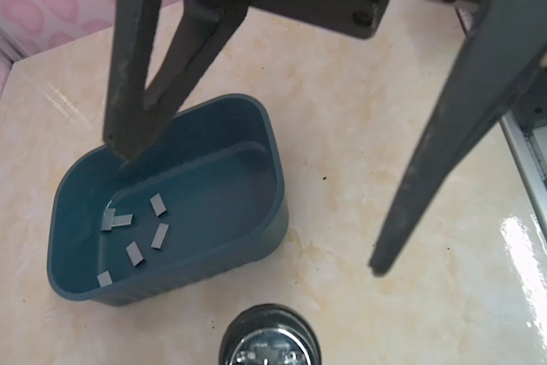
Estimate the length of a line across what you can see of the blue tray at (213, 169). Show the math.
Physical span ≈ 24.8 cm
Edges: (49, 245), (279, 163)
Span in pixels = √((279 − 49)² + (245 − 163)²) = 244 px
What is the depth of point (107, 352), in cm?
40.1
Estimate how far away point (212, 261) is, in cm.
34.7
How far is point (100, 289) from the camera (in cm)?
35.4
